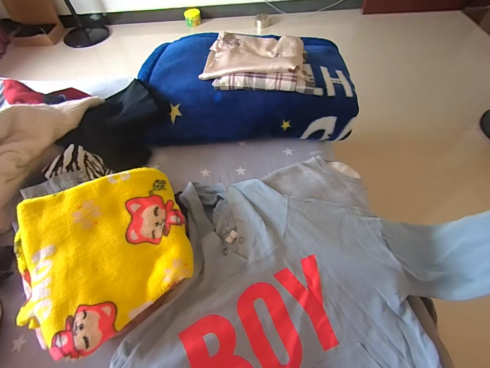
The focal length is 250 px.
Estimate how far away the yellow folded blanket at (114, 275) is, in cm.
44.7
